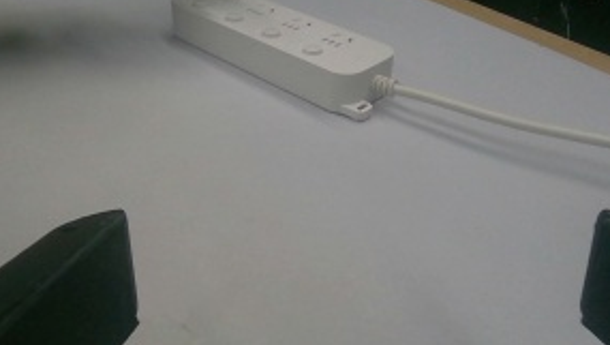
Q: Report the depth value at the strip at pixel x=283, y=39.
A: roughly 13.9 in
Q: Report the depth value at point x=540, y=226.
A: roughly 10.0 in
Q: Report the depth value at point x=345, y=202.
A: roughly 10.2 in
Q: Report the depth value at point x=43, y=84.
A: roughly 13.3 in
Q: Report the depth value at point x=240, y=260.
A: roughly 8.7 in
Q: Report the depth value at point x=232, y=3.
A: roughly 16.0 in
Q: how far the strip at pixel x=283, y=39 from point x=401, y=121
A: roughly 4.2 in
Q: Which is more close to camera, point x=401, y=121 or point x=452, y=28?
A: point x=401, y=121
